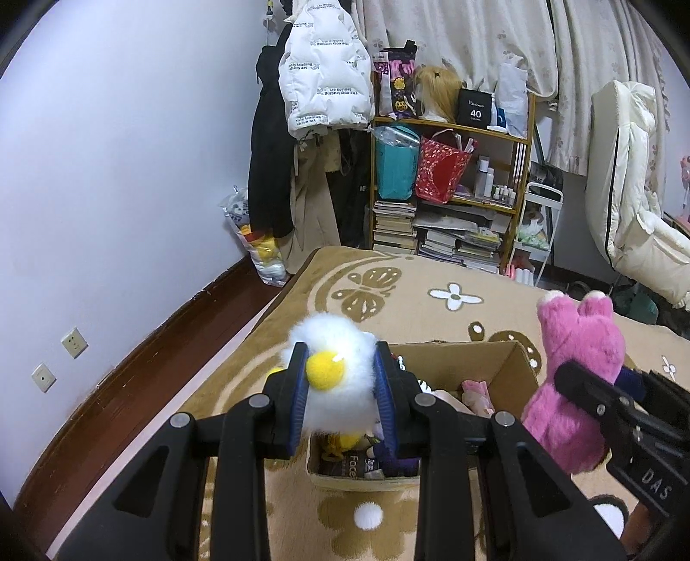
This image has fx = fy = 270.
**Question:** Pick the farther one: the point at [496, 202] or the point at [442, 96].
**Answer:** The point at [496, 202]

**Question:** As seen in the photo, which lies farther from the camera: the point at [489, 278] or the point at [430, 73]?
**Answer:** The point at [430, 73]

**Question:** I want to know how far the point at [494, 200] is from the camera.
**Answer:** 104.3 cm

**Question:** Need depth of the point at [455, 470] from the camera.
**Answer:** 4.8 cm

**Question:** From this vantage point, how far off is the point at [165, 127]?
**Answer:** 71.1 cm

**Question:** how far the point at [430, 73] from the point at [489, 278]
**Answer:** 90.4 cm

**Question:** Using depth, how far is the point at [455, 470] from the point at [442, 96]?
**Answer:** 121.0 cm

